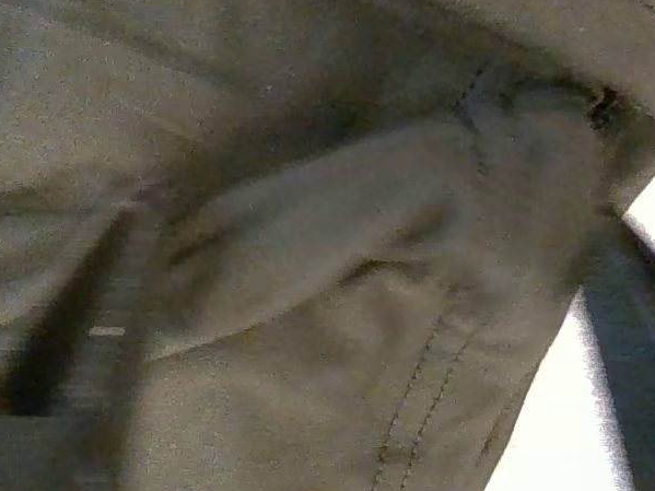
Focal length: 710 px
From the lens, the point at (261, 390) is about 147 mm away.
Out of the point at (494, 82) and the point at (463, 465), the one further from the camera is the point at (463, 465).
The z-distance from the camera to the point at (311, 410) is 150 mm.
Seen from the camera, the point at (350, 108) lies at a depth of 131 mm.
The camera is separated from the point at (418, 436) by 154 mm.
The point at (529, 41) appears at a camera distance of 118 mm.
From the point at (261, 390) to the point at (494, 82) it is 77 mm.
The straight-line distance between the point at (529, 41) and the point at (463, 465) is 92 mm.
